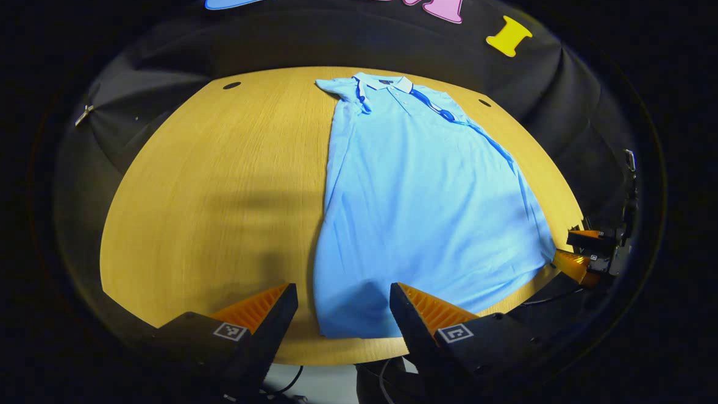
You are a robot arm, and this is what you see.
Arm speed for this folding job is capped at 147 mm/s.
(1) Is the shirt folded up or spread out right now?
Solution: Spread out flat
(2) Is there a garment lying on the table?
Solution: Yes, there is.
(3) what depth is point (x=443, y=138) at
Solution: approx. 31.0cm
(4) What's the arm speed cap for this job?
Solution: The arm speed is capped at 147 mm/s.
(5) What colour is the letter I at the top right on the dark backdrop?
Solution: The letter I is yellow.
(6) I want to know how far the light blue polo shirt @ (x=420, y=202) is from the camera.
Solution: approx. 22.1cm
